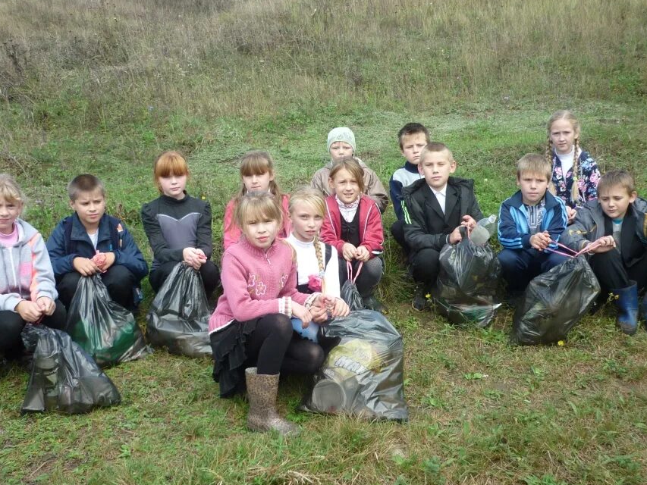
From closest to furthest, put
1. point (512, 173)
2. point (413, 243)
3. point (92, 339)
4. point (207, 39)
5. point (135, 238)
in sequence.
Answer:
point (92, 339) → point (413, 243) → point (135, 238) → point (512, 173) → point (207, 39)

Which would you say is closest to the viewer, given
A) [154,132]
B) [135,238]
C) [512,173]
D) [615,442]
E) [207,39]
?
[615,442]

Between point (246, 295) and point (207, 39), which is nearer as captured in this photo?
point (246, 295)

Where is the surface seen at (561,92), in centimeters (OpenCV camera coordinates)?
(356, -224, 923)

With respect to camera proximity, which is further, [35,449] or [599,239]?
[599,239]

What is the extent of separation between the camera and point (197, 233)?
4636 millimetres

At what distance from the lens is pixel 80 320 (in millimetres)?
3893

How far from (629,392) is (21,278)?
3.63 metres

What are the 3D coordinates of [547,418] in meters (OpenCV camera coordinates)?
(1.14, 0.90, 3.13)

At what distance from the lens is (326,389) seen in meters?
3.29

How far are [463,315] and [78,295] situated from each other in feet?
8.47

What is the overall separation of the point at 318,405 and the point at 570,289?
1824 mm

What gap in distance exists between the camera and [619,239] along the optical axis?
4.26 meters

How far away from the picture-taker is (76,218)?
432 cm

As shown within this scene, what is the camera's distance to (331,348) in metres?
3.43

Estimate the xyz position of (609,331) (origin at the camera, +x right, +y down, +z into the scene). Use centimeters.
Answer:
(190, 59, 409)

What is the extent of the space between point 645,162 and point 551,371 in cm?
393

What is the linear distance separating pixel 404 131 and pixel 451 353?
2.04m

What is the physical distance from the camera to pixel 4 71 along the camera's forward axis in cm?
923

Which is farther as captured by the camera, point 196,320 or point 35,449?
point 196,320

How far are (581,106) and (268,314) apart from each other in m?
7.12

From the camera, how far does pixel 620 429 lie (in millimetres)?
3007

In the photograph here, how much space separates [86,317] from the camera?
3908 millimetres
